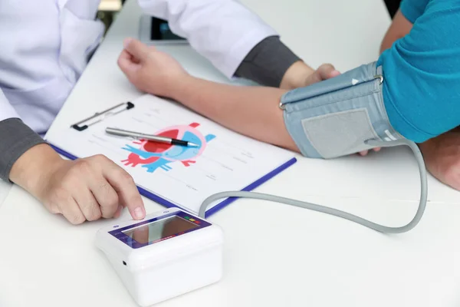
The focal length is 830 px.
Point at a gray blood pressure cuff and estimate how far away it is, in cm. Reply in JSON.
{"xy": [338, 114], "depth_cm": 115.6}
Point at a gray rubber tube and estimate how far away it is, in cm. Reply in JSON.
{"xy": [340, 212], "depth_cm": 106.9}
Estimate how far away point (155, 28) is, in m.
1.61
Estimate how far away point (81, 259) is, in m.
0.98
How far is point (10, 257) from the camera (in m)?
0.98
